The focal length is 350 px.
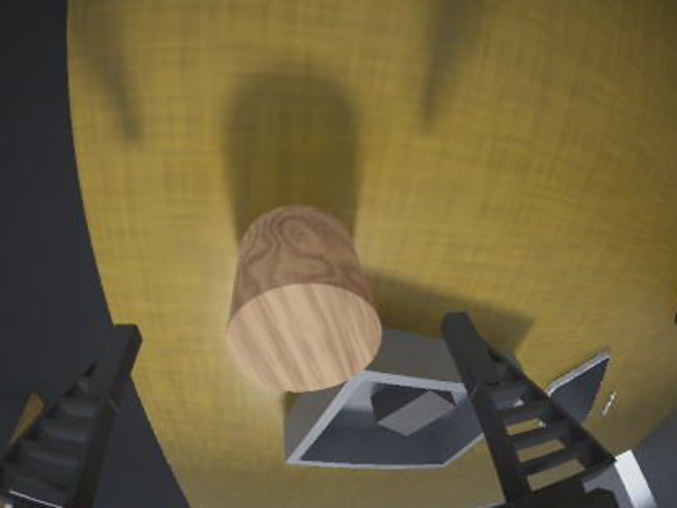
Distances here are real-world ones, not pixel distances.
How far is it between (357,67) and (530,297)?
0.553 ft

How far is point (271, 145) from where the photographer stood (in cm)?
13.1

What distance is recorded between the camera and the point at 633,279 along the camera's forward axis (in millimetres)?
214

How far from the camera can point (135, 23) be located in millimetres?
95

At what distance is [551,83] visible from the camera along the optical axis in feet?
0.427

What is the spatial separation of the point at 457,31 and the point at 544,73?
48 mm

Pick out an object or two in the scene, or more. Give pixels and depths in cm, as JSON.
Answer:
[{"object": "cylinder", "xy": [301, 302], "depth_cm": 10.4}, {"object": "phone", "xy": [580, 387], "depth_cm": 27.3}, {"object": "tray", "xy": [359, 427], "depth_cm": 24.6}, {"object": "block", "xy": [409, 406], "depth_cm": 20.1}]

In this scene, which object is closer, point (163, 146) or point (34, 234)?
point (163, 146)

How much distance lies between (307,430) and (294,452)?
25 millimetres

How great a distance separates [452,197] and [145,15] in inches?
5.82

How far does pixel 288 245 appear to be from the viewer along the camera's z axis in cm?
11.8

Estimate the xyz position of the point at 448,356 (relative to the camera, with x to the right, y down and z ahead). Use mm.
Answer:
(66, 59, 195)

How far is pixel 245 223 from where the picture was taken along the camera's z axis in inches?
5.80

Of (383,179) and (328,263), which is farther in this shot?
(383,179)

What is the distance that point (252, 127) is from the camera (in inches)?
4.96

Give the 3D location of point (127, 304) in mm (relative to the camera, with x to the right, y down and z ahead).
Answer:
(-110, 25, 160)

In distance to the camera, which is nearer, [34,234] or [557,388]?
[557,388]

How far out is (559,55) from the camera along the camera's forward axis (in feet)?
0.403
